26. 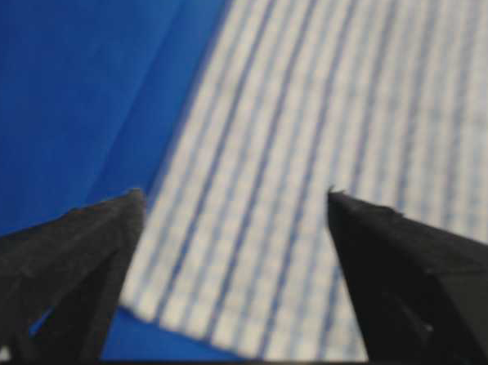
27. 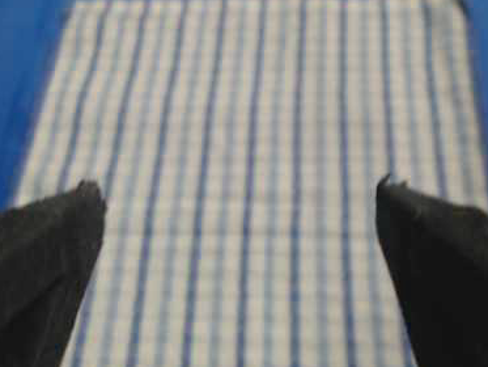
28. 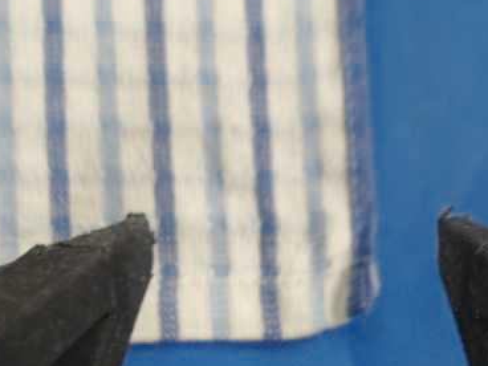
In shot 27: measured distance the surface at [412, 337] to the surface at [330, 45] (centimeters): 38
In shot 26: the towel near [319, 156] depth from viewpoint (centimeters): 28
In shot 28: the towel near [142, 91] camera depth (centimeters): 22
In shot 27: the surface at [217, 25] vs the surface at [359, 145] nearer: surface at [359, 145]
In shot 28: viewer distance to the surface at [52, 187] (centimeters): 22
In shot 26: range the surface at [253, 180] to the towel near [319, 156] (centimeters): 4
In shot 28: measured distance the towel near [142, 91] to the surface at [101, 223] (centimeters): 4
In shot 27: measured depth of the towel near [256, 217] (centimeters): 42
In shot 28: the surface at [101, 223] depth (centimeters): 22
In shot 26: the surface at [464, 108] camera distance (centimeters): 29
